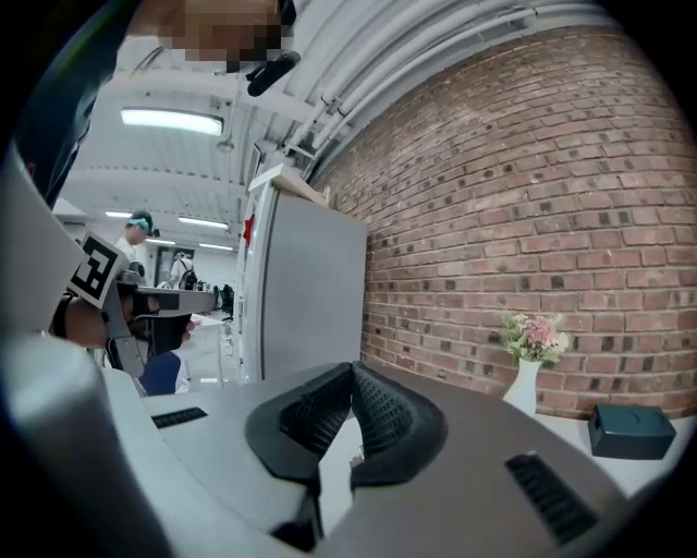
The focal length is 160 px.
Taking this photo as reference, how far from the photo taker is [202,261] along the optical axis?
13.333 ft

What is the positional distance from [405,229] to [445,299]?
1.302 ft

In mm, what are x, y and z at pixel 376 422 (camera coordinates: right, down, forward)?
(14, 81, 76)

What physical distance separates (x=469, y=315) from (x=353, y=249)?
61.4cm

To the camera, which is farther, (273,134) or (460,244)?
(273,134)

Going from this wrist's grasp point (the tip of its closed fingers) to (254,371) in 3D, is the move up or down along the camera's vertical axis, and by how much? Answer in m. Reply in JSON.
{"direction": "down", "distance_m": 0.300}

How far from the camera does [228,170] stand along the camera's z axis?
203.0 cm

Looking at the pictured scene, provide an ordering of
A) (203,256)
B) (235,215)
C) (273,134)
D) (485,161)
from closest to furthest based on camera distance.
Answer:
(485,161) → (273,134) → (235,215) → (203,256)

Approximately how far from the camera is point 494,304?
0.457 meters

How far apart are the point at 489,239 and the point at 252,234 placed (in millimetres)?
971

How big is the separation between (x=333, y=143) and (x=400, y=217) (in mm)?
1466

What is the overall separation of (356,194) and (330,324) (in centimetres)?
95.4

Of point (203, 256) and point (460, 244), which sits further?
point (203, 256)

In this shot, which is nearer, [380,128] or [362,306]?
[362,306]

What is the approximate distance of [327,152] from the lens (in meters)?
1.650

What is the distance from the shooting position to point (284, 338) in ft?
2.052

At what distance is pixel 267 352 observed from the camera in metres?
0.579

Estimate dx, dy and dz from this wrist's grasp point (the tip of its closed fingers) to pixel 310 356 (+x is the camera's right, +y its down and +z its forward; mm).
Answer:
(-178, 297, 586)

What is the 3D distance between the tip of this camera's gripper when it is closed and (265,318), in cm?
58.6

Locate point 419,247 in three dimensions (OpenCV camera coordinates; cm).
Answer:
(31.3, -14.5, 72.1)

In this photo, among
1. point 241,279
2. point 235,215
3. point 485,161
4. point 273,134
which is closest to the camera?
point 485,161

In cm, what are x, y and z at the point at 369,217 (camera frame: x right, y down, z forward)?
(11.5, -40.0, 102.2)

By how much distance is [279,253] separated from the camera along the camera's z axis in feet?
2.048

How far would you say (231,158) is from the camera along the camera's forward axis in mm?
1812

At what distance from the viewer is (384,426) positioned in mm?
69

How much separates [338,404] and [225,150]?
2.354 metres

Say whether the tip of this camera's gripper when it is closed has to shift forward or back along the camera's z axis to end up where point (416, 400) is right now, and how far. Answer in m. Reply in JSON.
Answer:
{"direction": "back", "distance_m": 0.045}
